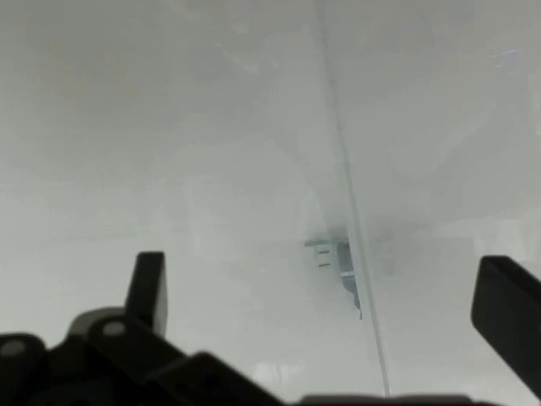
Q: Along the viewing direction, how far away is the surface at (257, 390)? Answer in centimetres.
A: About 9.0 cm
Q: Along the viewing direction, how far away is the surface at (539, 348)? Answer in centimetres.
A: About 13.6 cm
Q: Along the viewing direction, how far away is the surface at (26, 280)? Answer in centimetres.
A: About 101.0 cm
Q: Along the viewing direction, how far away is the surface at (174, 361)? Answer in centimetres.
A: About 9.8 cm
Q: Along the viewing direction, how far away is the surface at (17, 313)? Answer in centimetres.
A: About 99.6 cm
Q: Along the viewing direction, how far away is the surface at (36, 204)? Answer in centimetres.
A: About 103.5 cm
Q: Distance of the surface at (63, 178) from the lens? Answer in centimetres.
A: About 106.5 cm
